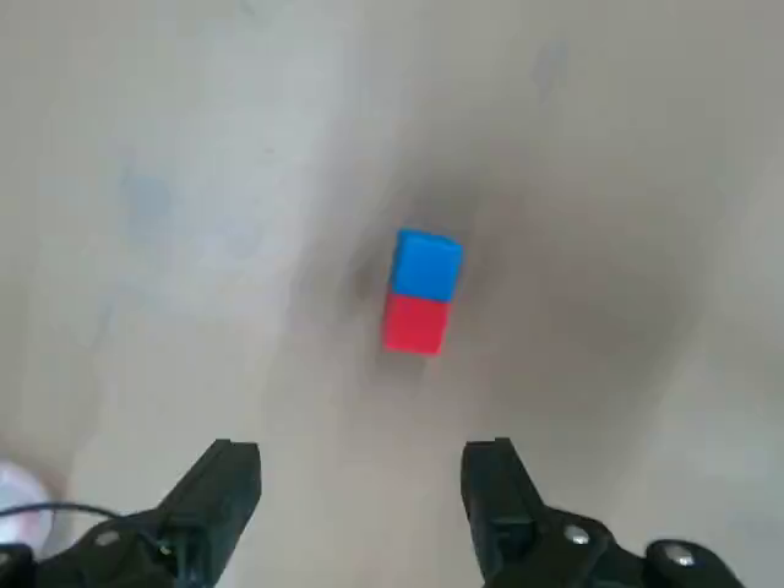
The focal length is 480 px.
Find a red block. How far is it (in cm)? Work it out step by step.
Pixel: (414, 321)
Opposite edges: (384, 319), (443, 330)
Apparent size = √((443 - 384)² + (330 - 319)²) = 60 px
Physical size ≈ 3.5 cm
Depth = focal length · physical size / apparent size = 480 · 3.5 / 60 = 28.0 cm
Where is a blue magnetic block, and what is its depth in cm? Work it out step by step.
Pixel: (425, 268)
Opposite edges: (394, 259), (458, 271)
Apparent size = √((458 - 394)² + (271 - 259)²) = 65 px
Physical size ≈ 3.7 cm
Depth = focal length · physical size / apparent size = 480 · 3.7 / 65 = 27.3 cm
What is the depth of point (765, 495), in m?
0.391
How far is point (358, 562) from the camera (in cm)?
36.5
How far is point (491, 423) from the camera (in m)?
0.346
